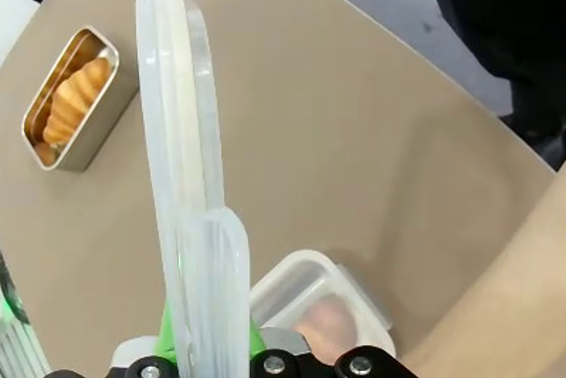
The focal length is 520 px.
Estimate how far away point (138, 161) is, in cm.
63.2
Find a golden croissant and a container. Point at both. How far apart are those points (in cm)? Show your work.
Golden croissant: pixel (77, 91), depth ≈ 66.9 cm
Container: pixel (87, 44), depth ≈ 68.7 cm
Offset across the image ≈ 7.1 cm
Depth offset = 68.7 − 66.9 = 1.8 cm
Distance = √(offset across the image² + depth offset²) = √(7.1² + 1.8²) = 7.3 cm
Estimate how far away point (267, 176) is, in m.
0.524
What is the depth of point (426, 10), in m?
1.334
